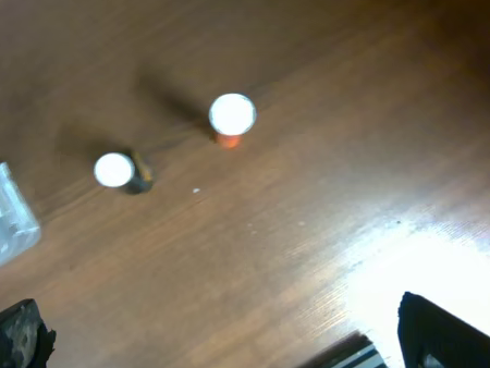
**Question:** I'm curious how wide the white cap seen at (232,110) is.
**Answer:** 3.9 cm

